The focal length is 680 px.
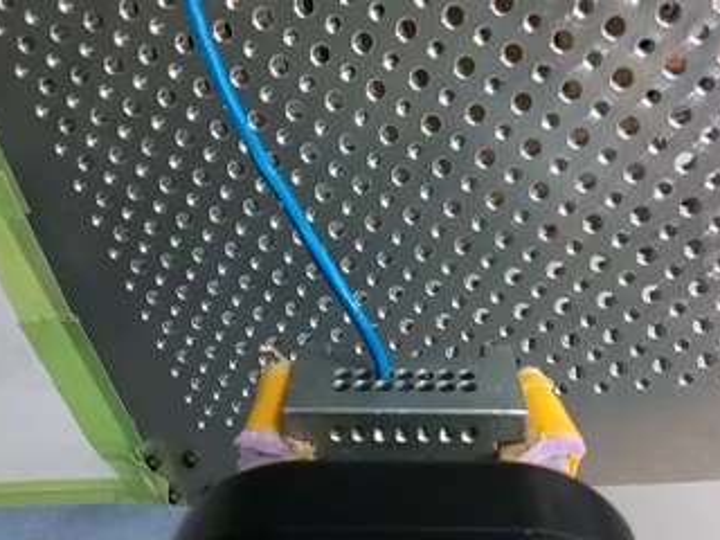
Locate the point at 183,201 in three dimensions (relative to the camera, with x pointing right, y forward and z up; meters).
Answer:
(-0.090, 0.354, 0.035)

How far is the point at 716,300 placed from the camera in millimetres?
303

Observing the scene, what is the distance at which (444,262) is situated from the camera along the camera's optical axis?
0.331 meters

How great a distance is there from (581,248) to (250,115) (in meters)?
0.166

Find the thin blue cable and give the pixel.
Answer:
[280,192]

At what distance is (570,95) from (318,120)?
0.112 m

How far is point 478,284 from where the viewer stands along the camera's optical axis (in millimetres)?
335

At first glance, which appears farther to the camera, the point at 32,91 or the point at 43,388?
the point at 43,388

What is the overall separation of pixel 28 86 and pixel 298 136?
0.140 metres

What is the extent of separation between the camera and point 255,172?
13.24 inches

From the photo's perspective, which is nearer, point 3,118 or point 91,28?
point 91,28

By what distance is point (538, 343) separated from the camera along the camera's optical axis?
338 mm

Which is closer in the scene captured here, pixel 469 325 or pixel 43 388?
pixel 469 325

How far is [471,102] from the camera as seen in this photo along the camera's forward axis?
292 millimetres

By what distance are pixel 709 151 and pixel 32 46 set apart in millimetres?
312

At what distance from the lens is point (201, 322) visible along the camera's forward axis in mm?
394

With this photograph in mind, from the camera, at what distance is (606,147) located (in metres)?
0.286

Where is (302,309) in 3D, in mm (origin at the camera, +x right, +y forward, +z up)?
(-31, 367, -21)

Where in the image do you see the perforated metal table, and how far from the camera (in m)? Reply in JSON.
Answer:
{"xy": [613, 226], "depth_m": 0.300}
